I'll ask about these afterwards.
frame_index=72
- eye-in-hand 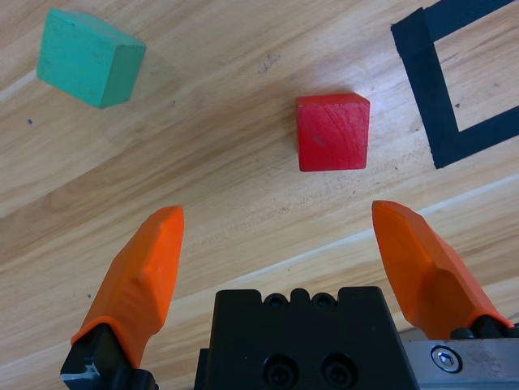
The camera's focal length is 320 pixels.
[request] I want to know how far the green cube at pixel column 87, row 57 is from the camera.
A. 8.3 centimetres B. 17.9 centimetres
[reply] B
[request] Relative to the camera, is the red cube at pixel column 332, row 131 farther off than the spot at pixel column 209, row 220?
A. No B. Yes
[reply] A
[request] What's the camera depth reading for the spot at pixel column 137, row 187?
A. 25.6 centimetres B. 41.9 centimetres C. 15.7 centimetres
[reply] A
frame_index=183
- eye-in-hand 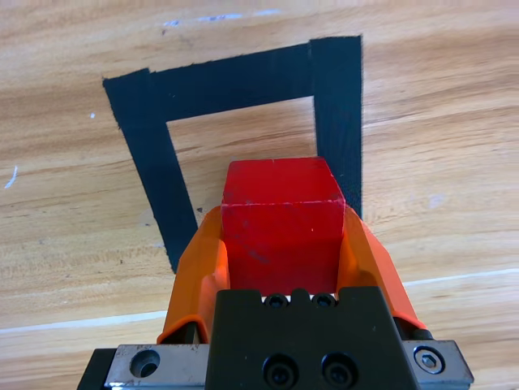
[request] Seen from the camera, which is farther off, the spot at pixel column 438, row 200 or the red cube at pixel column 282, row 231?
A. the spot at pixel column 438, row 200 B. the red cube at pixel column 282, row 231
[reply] A
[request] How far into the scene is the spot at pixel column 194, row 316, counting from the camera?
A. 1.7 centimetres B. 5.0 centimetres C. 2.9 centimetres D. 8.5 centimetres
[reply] D
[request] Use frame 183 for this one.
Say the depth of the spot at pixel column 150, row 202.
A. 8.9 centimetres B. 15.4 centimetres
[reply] B
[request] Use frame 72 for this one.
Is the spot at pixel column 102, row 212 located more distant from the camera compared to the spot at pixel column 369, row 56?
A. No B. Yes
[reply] B
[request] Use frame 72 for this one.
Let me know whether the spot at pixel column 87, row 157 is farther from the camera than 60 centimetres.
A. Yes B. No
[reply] B
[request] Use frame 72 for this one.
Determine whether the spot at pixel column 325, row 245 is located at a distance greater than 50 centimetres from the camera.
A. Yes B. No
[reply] B
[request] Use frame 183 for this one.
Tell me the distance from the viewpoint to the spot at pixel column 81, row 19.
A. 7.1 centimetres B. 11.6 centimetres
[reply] B
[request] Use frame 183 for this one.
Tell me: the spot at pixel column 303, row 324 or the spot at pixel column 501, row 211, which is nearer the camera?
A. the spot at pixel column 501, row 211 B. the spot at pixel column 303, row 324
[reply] B
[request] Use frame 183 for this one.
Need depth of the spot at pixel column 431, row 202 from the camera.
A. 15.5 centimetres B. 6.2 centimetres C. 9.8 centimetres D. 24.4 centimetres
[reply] A
